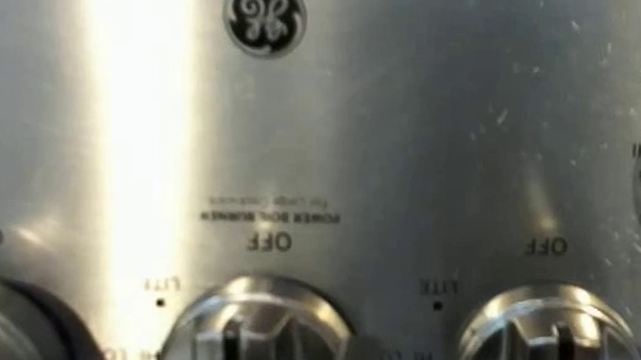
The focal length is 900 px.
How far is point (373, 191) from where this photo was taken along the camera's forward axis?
20.0 cm

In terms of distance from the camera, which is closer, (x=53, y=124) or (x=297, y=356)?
(x=297, y=356)

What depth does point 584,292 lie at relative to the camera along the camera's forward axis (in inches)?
7.35

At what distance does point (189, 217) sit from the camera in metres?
0.204

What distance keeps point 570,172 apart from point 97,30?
4.12 inches

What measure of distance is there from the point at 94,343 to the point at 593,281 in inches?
4.51

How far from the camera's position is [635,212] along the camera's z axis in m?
0.197

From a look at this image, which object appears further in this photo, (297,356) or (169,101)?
(169,101)

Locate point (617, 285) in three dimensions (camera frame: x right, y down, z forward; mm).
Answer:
(69, 24, 200)

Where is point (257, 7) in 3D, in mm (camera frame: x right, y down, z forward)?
(-12, -35, 196)

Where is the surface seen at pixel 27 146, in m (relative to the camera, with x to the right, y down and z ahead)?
(-0.061, -0.006, 0.203)

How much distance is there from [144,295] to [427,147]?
0.234ft

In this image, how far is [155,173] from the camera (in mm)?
203

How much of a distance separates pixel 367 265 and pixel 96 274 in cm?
6.0

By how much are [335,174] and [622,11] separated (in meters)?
0.071

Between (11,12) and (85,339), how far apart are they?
0.071 meters

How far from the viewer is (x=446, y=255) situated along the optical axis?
20.2 cm

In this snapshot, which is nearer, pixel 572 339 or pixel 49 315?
pixel 572 339

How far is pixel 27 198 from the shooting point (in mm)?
205

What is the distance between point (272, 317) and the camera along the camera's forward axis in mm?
176

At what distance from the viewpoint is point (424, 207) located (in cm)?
20.0
